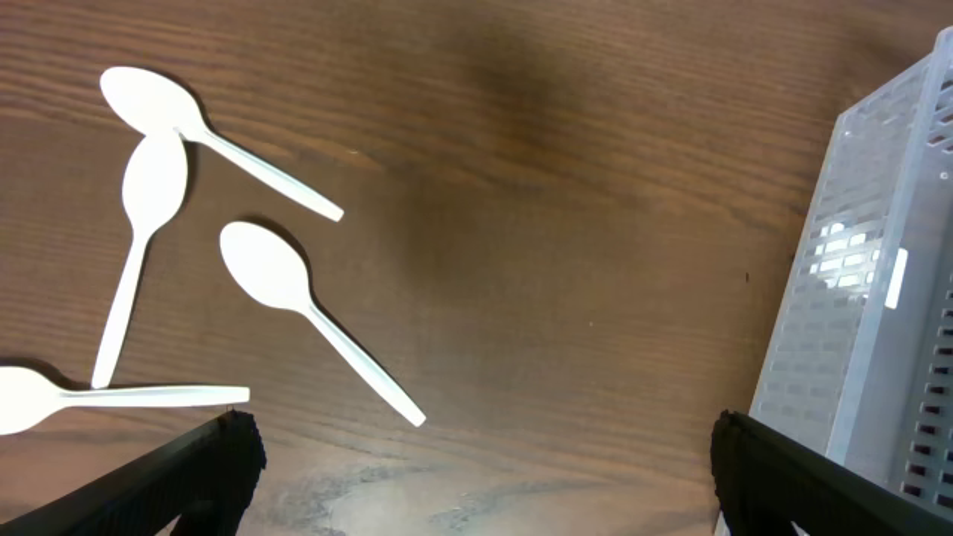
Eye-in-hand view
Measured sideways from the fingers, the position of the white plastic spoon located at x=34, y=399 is 259 mm left.
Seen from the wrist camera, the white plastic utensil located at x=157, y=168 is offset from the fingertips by 202 mm left.
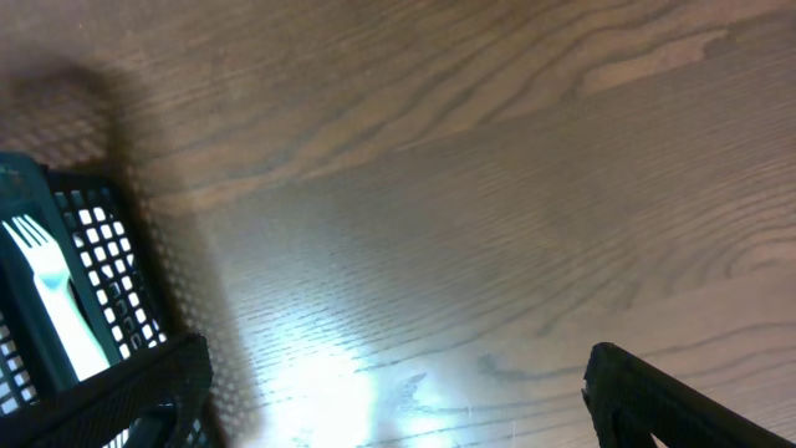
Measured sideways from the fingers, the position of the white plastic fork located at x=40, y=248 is 253 mm left.
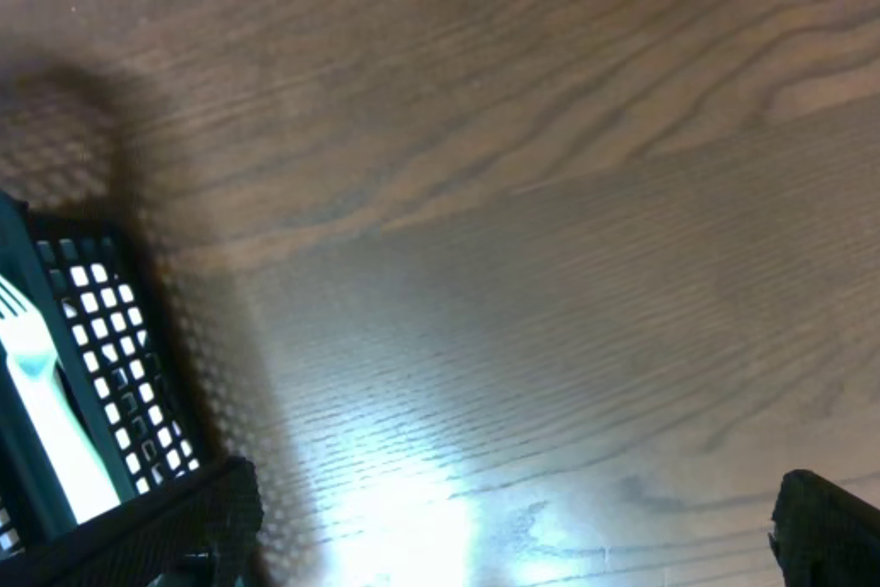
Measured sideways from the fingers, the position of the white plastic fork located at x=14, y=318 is 256 mm left.
